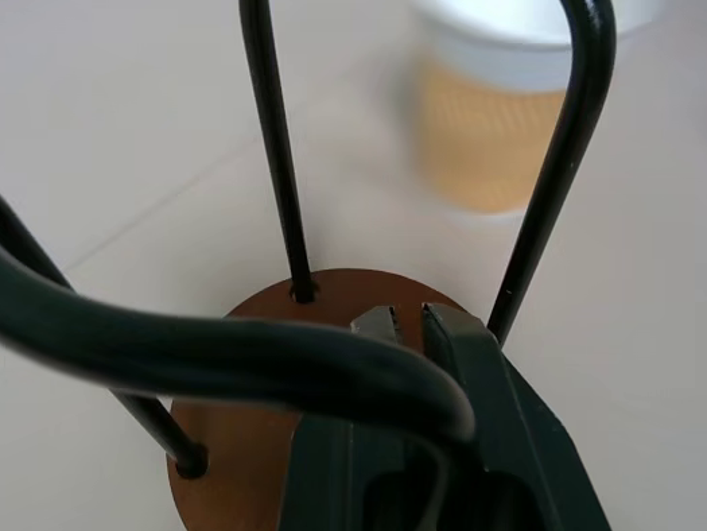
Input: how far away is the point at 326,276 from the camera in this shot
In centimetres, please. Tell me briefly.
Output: I'd say 17.7 cm.
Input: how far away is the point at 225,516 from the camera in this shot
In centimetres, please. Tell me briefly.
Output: About 12.9 cm.
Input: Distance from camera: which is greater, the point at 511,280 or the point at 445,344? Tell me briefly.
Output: It would be the point at 511,280.
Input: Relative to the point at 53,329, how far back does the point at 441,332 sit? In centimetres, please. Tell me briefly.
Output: 3.3 cm, approximately.
